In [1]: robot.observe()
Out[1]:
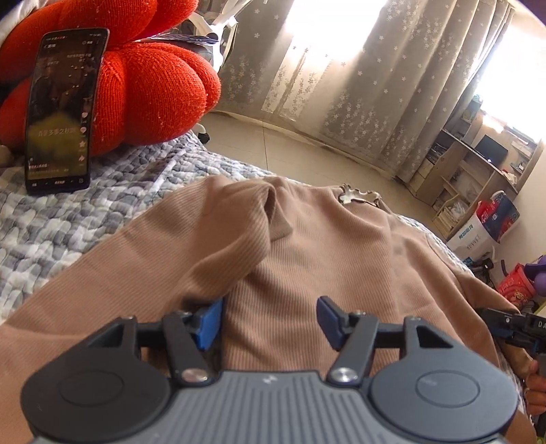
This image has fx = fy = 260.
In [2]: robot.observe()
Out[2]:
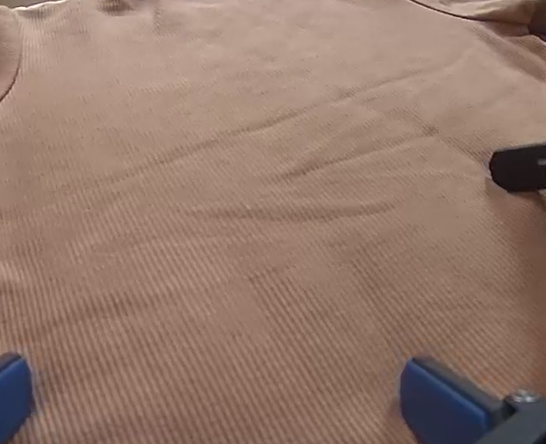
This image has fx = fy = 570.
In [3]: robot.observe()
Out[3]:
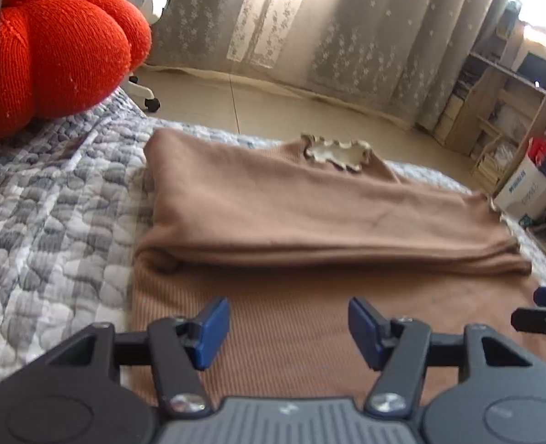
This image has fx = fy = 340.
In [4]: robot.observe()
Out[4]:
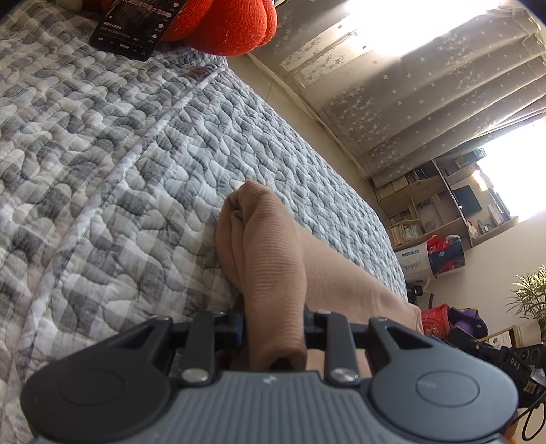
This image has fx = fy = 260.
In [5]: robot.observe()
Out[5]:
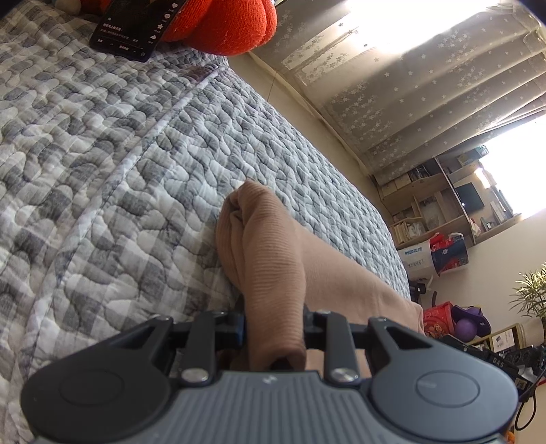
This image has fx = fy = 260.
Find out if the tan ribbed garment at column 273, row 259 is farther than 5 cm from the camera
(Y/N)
Y.
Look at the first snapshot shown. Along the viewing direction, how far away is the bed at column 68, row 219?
Approx. 16.8 cm.
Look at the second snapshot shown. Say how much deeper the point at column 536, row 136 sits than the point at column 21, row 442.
Approx. 12.8 cm.
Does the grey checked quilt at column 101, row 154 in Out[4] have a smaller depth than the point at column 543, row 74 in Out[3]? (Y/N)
Y.
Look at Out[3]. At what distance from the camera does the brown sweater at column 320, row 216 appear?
Approx. 26.0 cm.
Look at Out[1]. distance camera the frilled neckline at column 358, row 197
Approx. 35.7 cm.
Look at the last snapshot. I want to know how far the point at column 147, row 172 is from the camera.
Approx. 15.4 cm.
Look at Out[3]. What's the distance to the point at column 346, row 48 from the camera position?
Approx. 181.1 cm.
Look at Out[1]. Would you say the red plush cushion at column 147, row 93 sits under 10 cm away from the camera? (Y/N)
N.
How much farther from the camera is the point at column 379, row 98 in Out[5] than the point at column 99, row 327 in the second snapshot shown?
150.0 cm.
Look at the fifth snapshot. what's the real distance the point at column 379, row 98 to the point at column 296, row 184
Approx. 192.2 cm.
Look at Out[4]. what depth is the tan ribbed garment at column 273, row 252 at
Approx. 12.7 cm.
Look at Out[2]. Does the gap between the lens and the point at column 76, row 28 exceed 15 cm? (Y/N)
Y.
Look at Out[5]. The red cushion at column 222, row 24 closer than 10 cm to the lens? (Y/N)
N.
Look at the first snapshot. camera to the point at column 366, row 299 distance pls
Approx. 19.9 cm.
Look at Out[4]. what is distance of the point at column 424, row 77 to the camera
Approx. 140.8 cm.
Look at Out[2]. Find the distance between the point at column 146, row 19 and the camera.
Approx. 33.8 cm.
